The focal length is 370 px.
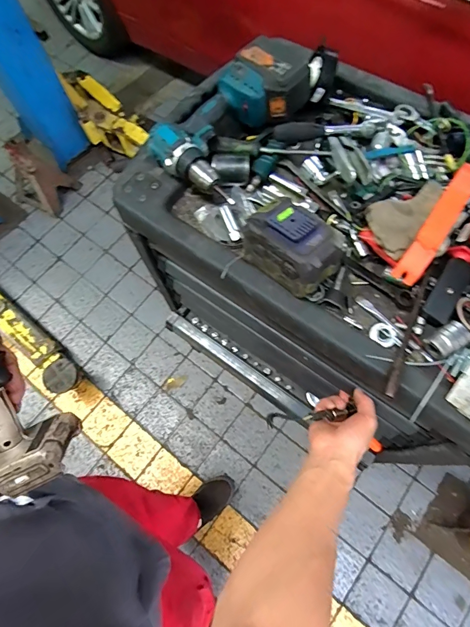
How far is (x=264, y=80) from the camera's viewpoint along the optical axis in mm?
558

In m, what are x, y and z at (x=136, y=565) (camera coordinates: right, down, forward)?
(-0.134, 0.342, 0.502)

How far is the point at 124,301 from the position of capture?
5.321 feet

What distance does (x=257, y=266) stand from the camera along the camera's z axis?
1.718ft

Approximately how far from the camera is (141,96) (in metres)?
2.155

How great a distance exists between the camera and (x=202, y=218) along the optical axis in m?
0.590

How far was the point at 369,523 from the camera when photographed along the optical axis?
1252 millimetres

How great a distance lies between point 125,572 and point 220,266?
42.1 centimetres

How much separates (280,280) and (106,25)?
234.6cm

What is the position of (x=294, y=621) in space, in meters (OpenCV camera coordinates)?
(0.053, 0.271, 0.326)

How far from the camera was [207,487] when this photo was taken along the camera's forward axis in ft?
4.266

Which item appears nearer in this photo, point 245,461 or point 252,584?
point 252,584

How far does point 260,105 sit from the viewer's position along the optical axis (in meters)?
0.577

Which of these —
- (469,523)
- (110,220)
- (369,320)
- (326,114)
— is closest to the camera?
(369,320)

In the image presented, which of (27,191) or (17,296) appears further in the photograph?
(27,191)

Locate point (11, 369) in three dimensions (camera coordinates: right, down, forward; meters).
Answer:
(-0.202, 0.051, 0.335)

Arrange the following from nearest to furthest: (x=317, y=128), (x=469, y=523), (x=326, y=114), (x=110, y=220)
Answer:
(x=317, y=128) < (x=326, y=114) < (x=469, y=523) < (x=110, y=220)

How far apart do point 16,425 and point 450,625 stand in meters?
1.466

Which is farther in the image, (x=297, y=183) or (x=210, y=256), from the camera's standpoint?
(x=297, y=183)

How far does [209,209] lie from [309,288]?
222 mm

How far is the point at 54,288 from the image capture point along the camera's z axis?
5.481ft

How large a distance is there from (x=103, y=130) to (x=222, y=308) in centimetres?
150.7

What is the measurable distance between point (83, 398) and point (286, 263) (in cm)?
125.1
